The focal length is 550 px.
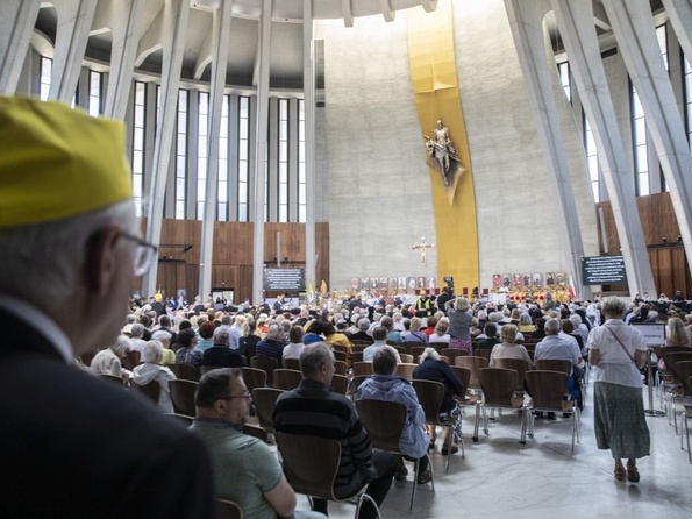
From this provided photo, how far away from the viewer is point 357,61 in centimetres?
2940

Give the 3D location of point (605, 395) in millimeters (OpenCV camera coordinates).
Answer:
(2422, 1265, 5099)

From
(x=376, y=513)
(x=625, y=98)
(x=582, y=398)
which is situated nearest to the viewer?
(x=376, y=513)

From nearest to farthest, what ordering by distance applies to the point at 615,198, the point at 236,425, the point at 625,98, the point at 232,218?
the point at 236,425, the point at 615,198, the point at 625,98, the point at 232,218

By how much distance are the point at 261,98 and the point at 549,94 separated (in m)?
12.1

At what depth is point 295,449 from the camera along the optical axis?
143 inches

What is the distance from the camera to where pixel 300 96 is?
32396 mm

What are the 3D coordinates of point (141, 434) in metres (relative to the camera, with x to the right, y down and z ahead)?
(-0.22, 0.19, 0.58)

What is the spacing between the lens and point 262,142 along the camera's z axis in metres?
24.5

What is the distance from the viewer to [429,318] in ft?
37.5

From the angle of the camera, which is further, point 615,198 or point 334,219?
point 334,219

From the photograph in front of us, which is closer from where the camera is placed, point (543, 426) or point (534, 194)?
point (543, 426)

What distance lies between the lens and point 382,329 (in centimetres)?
708

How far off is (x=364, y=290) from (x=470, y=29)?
14263 mm

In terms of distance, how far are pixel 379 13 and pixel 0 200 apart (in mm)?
28758

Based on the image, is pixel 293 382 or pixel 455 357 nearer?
pixel 293 382

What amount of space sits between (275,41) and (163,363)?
26.4 metres

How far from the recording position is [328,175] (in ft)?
100

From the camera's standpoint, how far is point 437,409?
5665 mm

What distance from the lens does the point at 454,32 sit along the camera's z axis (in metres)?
27.6

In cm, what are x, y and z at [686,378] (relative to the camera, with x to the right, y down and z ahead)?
(400, 140, 641)

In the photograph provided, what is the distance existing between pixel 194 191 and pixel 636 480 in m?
28.8

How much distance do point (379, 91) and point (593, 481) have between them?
87.7 ft
